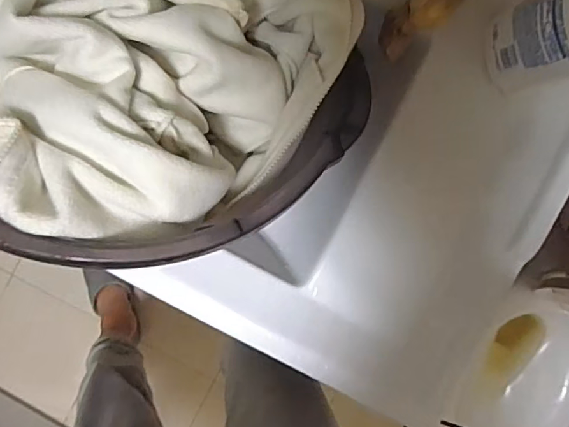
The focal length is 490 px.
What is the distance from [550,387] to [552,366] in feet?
0.131

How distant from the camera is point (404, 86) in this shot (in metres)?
0.482

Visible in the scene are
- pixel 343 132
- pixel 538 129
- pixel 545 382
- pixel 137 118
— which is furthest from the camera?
pixel 545 382

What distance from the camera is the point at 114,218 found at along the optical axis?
0.336 metres

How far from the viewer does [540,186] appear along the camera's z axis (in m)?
0.454

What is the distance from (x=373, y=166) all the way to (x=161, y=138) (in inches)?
8.85

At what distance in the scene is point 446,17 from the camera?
0.441 metres

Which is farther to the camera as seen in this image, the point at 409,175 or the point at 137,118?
the point at 409,175

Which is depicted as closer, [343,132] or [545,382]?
[343,132]

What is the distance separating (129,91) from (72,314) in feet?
3.867

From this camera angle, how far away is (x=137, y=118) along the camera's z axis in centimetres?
34.1

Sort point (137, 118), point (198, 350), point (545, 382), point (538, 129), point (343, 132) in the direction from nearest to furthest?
1. point (137, 118)
2. point (343, 132)
3. point (538, 129)
4. point (545, 382)
5. point (198, 350)

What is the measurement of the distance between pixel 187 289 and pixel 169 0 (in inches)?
10.31

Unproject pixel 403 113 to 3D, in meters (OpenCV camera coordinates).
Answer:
(0.119, -0.103, 0.486)

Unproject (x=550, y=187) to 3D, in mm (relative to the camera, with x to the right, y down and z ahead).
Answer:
(243, -26, 451)

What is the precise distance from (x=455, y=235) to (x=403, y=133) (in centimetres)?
11.1

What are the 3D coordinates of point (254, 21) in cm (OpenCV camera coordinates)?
(-3.0, -19.4, 47.4)

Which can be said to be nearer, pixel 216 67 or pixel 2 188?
pixel 2 188

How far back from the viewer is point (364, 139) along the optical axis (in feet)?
1.629

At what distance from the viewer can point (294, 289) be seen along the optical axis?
49.2 cm

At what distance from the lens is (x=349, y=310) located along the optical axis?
0.488m

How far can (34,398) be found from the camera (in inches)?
54.46

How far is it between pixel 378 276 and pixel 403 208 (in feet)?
0.232
